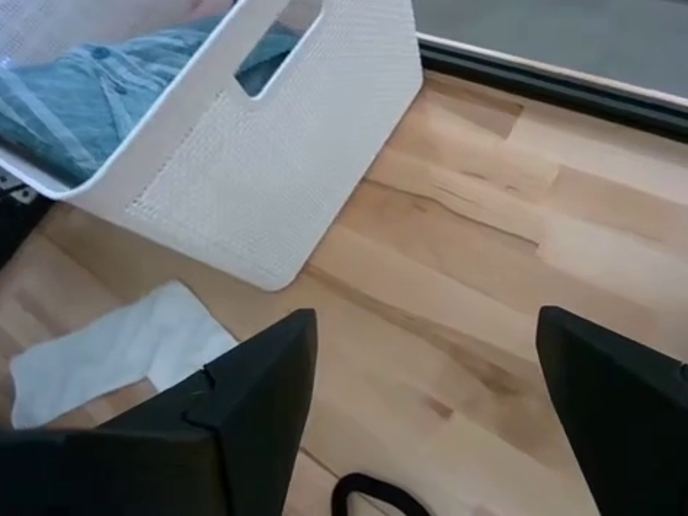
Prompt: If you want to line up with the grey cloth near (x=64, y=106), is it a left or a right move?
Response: Left, I think.

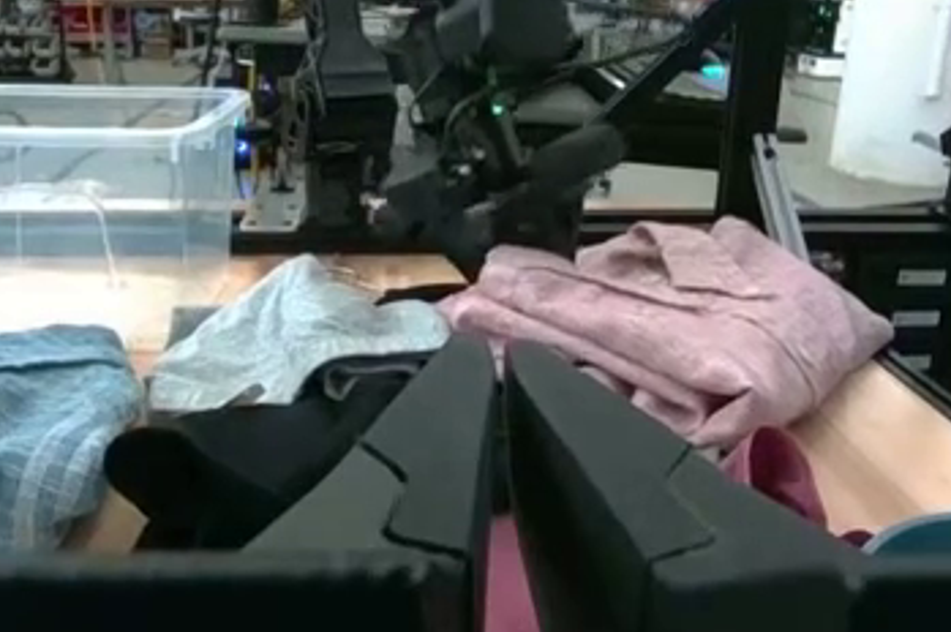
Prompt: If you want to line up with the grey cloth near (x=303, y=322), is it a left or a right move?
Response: Left, I think.

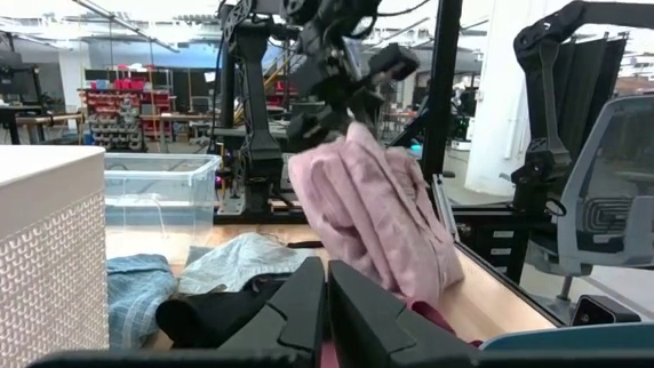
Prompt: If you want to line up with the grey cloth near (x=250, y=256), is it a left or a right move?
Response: Left, I think.

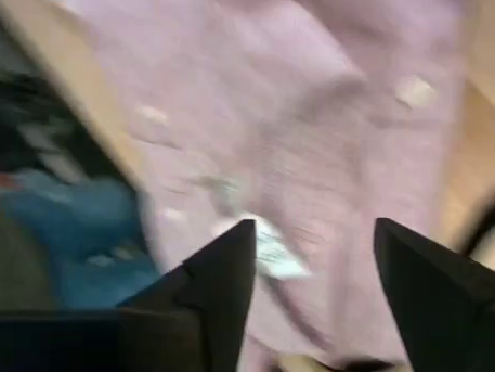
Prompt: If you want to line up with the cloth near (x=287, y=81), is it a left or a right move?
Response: Left, I think.

